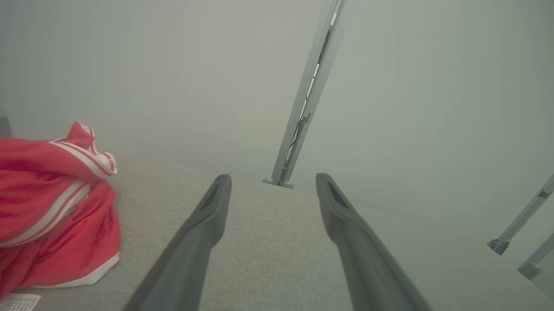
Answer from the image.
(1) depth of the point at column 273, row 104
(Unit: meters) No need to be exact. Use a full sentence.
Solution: The depth of the point at column 273, row 104 is 0.67m.
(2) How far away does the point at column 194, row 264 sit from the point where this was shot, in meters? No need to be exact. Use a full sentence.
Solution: The z-distance from the camera to the point at column 194, row 264 is 0.07m.
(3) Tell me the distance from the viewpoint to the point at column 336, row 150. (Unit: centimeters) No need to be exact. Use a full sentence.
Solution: The point at column 336, row 150 lies at roughly 74cm from the camera.
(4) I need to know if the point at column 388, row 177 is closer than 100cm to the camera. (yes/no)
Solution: yes
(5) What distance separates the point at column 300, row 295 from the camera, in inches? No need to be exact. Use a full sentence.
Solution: The estimated depth of the point at column 300, row 295 from the camera is 9in.
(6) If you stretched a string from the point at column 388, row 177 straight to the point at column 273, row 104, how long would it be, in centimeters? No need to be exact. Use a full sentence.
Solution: The distance of the point at column 388, row 177 from the point at column 273, row 104 is about 50cm.
